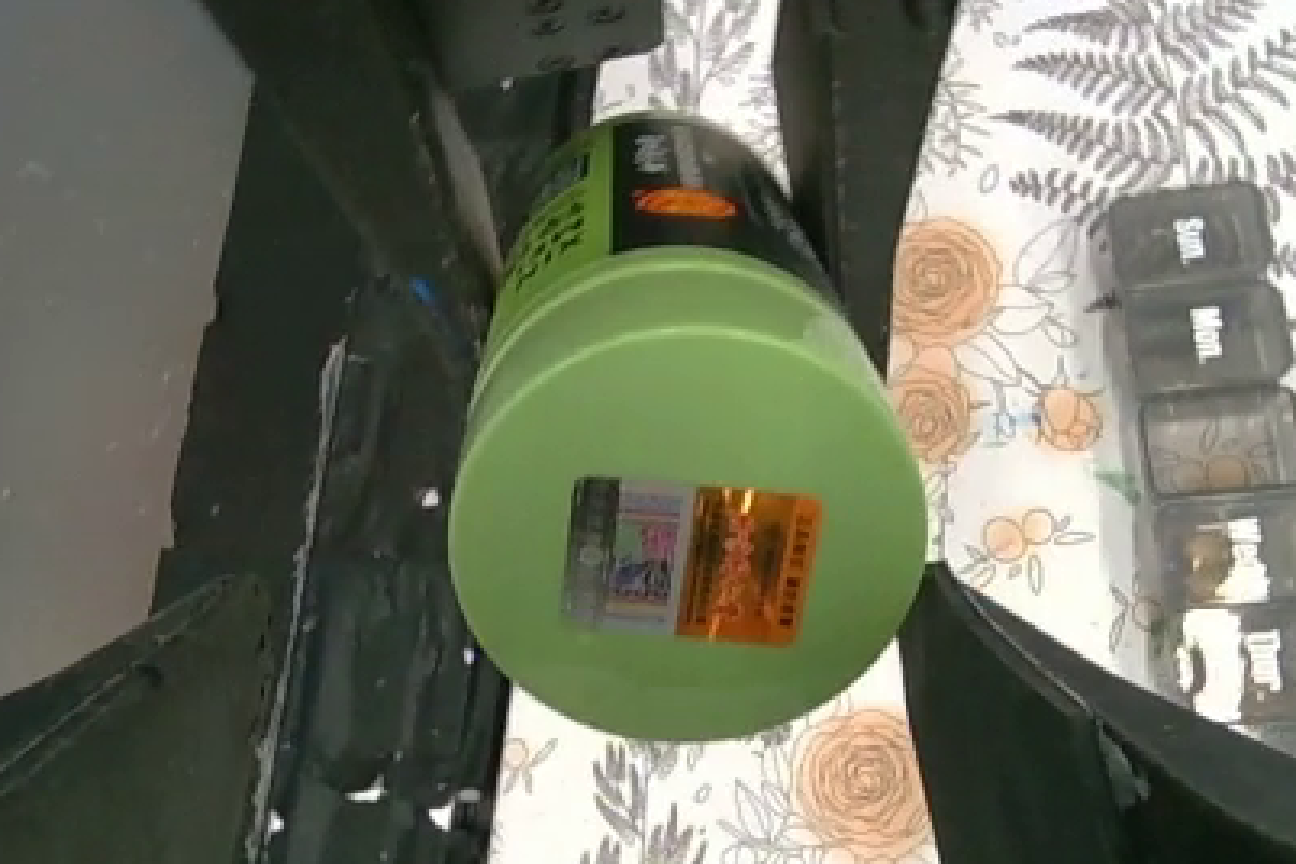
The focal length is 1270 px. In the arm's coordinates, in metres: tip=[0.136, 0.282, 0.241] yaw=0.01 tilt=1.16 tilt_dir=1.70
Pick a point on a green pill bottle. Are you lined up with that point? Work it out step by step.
Green pill bottle: pixel (685, 523)
Spot straight below the gripper: (585, 605)
Offset right in the picture ≈ 0.016 m
Offset up in the picture ≈ 0.005 m
Picture right, in the arm's axes = (cos(yaw), sin(yaw)) = (cos(0.01), sin(0.01)) = (1.000, 0.010)
Picture up, in the arm's axes = (-sin(yaw), cos(yaw)) = (-0.010, 1.000)
Move = offset right × picture right + offset up × picture up = 0.016 × (1.000, 0.010) + 0.005 × (-0.010, 1.000) = (0.016, 0.005) m
Goal = tip + move = (0.136, 0.282) + (0.016, 0.005) = (0.152, 0.287) m
Length of the move = √(0.016² + 0.005²) = 0.017 m
Lined up (within 0.02 m)? 0.017 < 0.02, so yes
